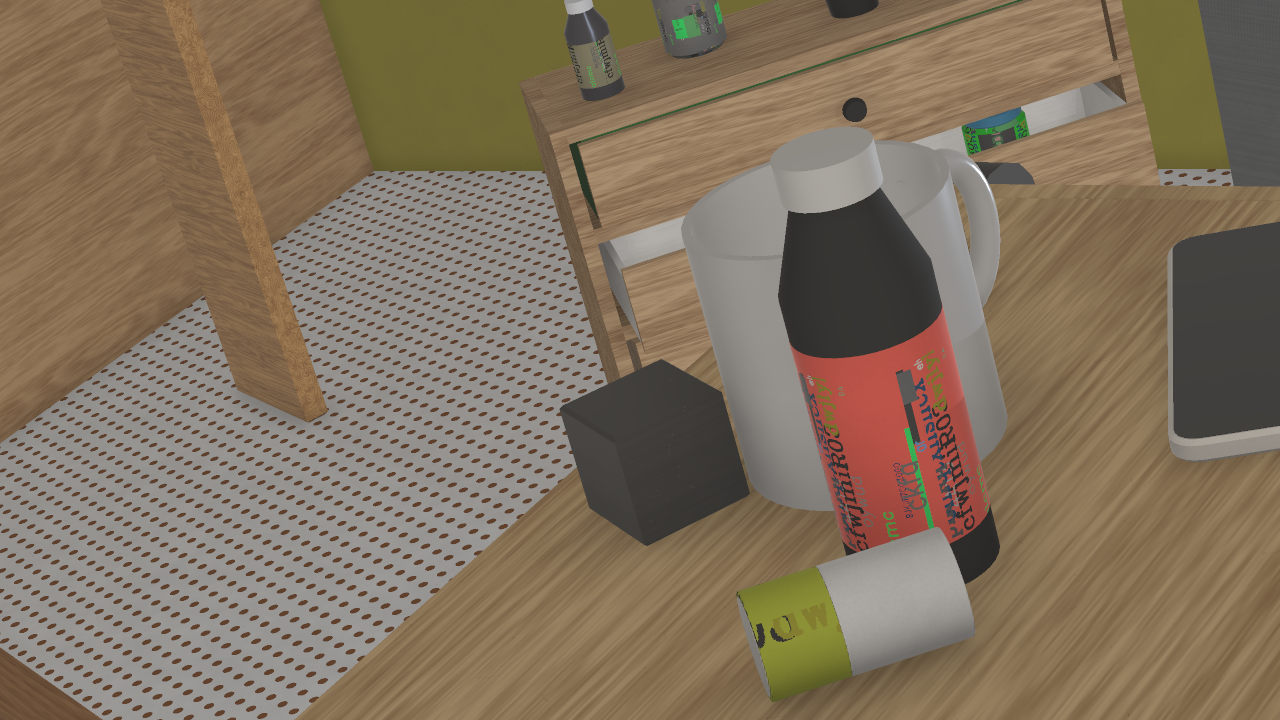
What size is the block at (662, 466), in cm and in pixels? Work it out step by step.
True span: about 5.4 cm
Endpoints: (621, 378), (690, 524)
Apparent span = sqrt((690 - 621)^2 + (524 - 378)^2) = 161 px
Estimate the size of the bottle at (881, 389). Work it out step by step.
True span: about 12.1 cm
Endpoints: (817, 131), (917, 532)
Apparent span = sqrt((917 - 817)^2 + (532 - 131)^2) = 413 px
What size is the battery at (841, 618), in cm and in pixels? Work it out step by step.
True span: about 6.3 cm
Endpoints: (750, 648), (962, 579)
Apparent span = sqrt((962 - 750)^2 + (648 - 579)^2) = 223 px
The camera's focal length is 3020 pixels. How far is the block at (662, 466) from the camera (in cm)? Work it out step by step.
Depth = focal length * true span / apparent span = 3020 * 5.4 / 161 = 101.3 cm
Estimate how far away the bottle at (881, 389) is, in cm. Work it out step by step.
Depth = focal length * true span / apparent span = 3020 * 12.1 / 413 = 88.5 cm
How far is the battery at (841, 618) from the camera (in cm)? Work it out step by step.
Depth = focal length * true span / apparent span = 3020 * 6.3 / 223 = 85.3 cm
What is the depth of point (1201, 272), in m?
1.022
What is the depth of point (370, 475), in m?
4.143
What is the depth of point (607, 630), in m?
0.923
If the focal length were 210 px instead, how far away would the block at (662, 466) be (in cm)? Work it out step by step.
Depth = focal length * true span / apparent span = 210 * 5.4 / 161 = 7.0 cm
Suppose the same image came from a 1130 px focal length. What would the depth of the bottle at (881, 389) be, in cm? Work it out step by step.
Depth = focal length * true span / apparent span = 1130 * 12.1 / 413 = 33.1 cm
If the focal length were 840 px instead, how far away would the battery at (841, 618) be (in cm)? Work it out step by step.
Depth = focal length * true span / apparent span = 840 * 6.3 / 223 = 23.7 cm
